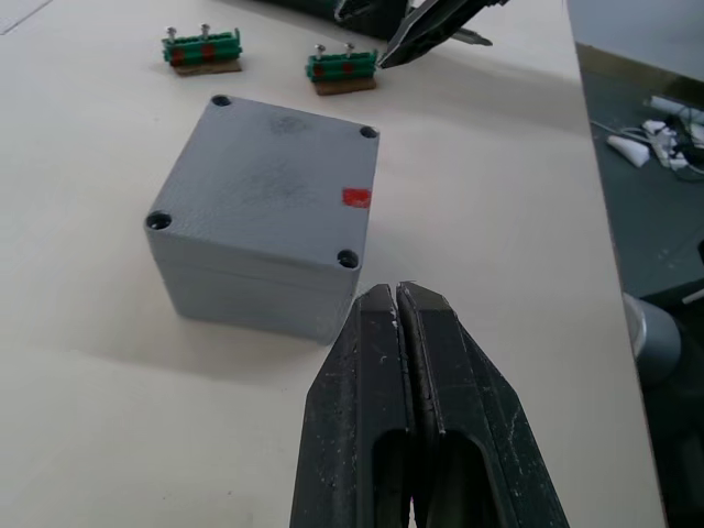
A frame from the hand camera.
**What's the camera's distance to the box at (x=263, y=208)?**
It's roughly 14.7 centimetres from the lens.

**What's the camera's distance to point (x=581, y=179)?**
It's roughly 28.0 centimetres from the lens.

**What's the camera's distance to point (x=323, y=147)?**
It's roughly 17.2 centimetres from the lens.

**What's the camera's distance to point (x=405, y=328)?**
It's roughly 7.7 centimetres from the lens.

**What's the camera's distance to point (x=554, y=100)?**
It's roughly 33.2 centimetres from the lens.

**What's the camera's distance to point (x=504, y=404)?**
It's roughly 6.4 centimetres from the lens.

